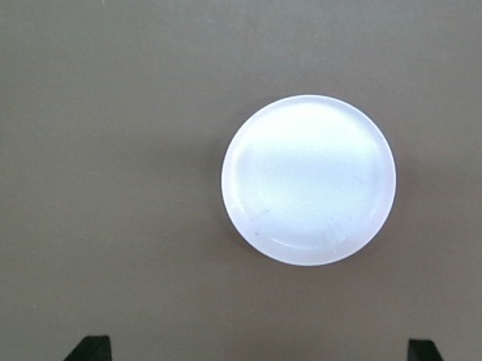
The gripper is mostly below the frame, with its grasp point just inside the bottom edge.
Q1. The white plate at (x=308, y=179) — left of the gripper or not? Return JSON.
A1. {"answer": false}

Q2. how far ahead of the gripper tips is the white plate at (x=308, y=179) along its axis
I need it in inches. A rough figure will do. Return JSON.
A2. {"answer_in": 15}

